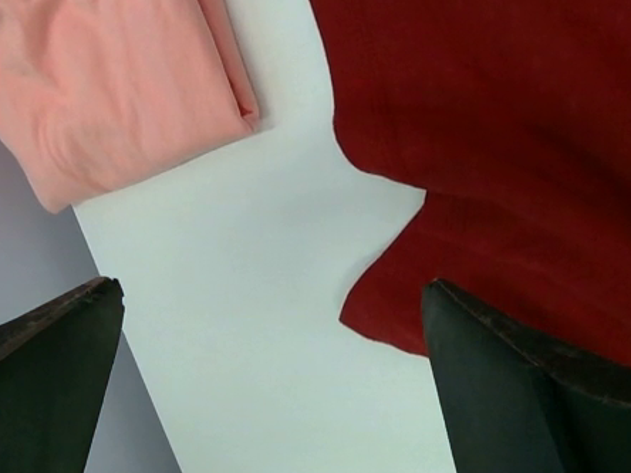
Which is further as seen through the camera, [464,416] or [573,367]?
[464,416]

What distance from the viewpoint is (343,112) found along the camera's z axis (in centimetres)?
26.2

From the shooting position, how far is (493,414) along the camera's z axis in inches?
3.88

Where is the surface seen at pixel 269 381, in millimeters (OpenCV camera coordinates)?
(-30, 93, 359)

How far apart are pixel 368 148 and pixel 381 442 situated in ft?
0.575

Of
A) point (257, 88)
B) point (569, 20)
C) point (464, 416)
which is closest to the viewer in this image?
point (464, 416)

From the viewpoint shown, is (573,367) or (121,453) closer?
(573,367)

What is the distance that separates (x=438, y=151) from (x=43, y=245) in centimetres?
32.6

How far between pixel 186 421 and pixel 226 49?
0.932ft

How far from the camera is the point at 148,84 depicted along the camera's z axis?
0.947ft

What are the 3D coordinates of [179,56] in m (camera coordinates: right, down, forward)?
(-0.068, -0.090, 0.271)

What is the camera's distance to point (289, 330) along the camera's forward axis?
33.4 centimetres

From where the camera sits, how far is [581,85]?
0.208m

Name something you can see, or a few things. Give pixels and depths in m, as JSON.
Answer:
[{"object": "pink shirt", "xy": [87, 31], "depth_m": 0.297}]

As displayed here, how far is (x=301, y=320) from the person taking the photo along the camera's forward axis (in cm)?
32.6

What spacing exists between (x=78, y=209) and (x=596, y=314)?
0.348 meters

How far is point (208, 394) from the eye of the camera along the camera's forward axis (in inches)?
15.67

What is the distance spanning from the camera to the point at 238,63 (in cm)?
28.1
